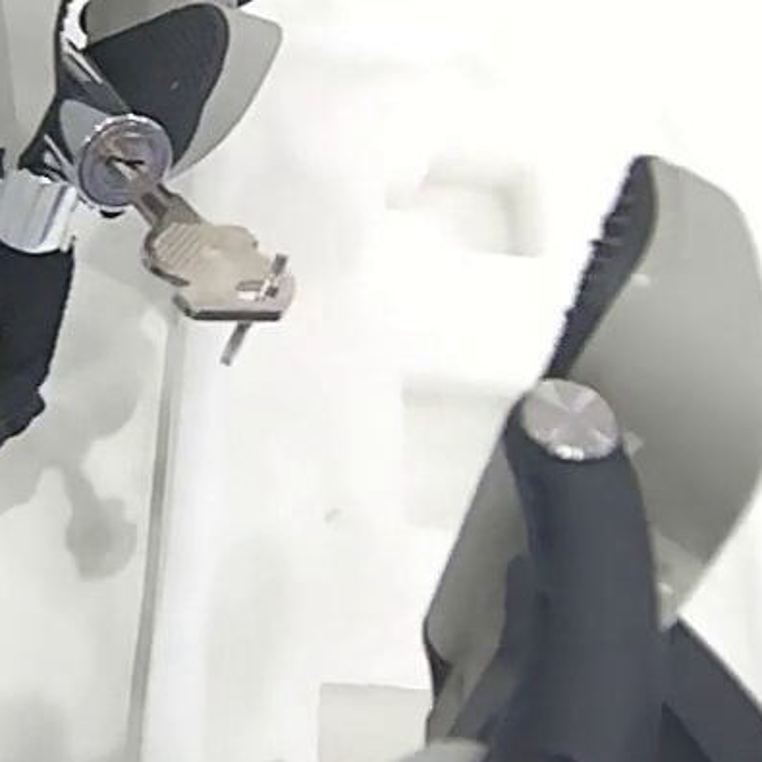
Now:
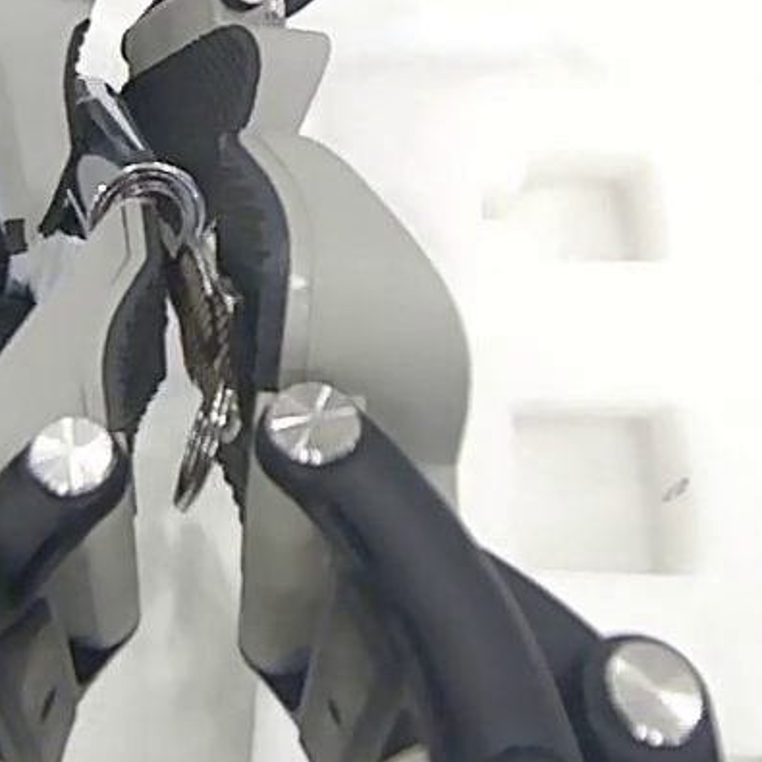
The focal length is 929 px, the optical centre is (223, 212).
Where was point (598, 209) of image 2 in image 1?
[488, 208]
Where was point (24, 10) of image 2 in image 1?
out of view
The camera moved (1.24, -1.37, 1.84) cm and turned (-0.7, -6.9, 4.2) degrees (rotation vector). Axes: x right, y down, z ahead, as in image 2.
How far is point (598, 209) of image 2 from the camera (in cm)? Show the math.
Same point in image 1: (488, 208)
Lens distortion: small
Corrected for the turn = (488, 208) rotated by (0.7, 6.9, -4.2) degrees = (612, 172)
Shift in y = 172 - 209 = -37 px
Pixels from centre = 172 - 212 = -40 px
Depth = (focal length × move down - pixels from centre × move ahead) / shift = (929 × (-1.37) - (-40) × 1.84) / (-37) = (-1272.73 - (-73.6)) / (-37) = -1199.13 / (-37) = 32.4 cm
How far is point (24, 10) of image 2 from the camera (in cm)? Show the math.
Same point in image 1: out of view, so can't triangulate
Depth ≈ 15.5 cm
